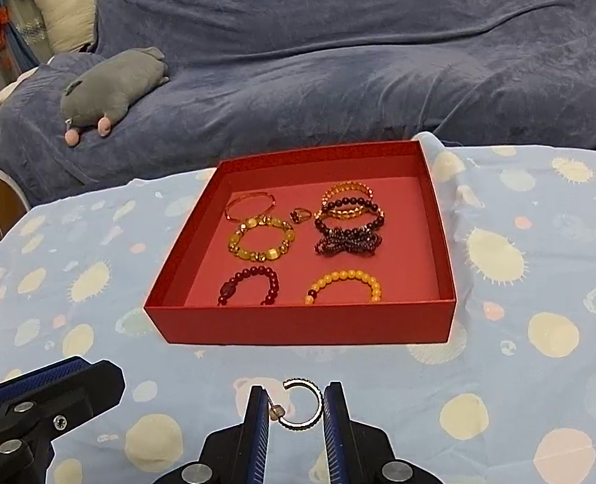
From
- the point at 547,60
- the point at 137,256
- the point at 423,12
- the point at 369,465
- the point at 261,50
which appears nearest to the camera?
the point at 369,465

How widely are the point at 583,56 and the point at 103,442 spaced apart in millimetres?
1341

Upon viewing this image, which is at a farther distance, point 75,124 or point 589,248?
point 75,124

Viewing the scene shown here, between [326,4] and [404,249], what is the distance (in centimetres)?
111.0

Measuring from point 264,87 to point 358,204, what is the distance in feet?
2.293

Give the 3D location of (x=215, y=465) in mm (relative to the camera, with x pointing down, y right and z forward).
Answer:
(51, -19, 78)

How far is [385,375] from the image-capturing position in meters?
0.265

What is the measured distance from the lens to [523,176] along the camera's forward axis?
16.62 inches

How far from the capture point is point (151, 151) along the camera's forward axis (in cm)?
102.5

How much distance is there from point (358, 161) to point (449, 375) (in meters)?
0.274

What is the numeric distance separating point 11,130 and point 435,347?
1.426 meters

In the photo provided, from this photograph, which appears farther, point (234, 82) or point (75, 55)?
point (75, 55)

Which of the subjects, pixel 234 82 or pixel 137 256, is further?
pixel 234 82

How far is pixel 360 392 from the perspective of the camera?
0.258m

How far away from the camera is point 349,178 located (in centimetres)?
46.4

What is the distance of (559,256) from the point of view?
31.6 cm

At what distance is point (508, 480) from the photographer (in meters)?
0.185

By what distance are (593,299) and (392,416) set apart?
0.696ft

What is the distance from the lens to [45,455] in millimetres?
82

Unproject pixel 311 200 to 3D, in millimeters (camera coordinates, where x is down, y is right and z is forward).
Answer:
(-49, 16, 451)

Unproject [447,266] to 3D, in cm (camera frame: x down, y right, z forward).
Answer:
(1.6, 11.0, 27.5)

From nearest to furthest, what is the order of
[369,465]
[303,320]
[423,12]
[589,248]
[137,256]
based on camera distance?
[369,465] < [303,320] < [589,248] < [137,256] < [423,12]

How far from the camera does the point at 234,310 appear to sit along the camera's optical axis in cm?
28.0
